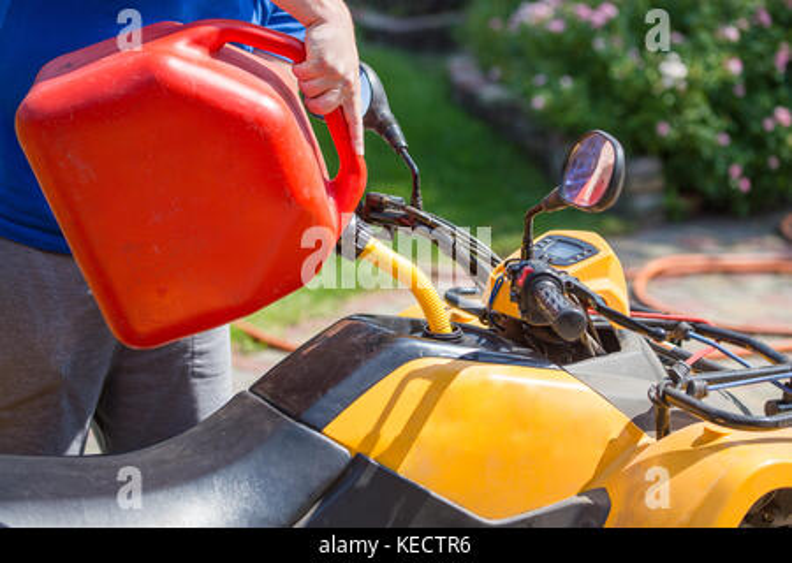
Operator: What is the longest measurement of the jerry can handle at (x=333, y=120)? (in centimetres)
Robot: Approx. 24 centimeters.
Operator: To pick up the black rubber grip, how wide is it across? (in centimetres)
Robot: Approx. 3 centimeters.
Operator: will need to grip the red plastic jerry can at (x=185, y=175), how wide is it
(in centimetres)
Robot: Approx. 34 centimeters.
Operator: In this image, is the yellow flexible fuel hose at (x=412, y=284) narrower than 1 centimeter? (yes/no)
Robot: No.
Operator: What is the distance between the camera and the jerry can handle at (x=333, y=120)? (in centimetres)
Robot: Approx. 161 centimeters.
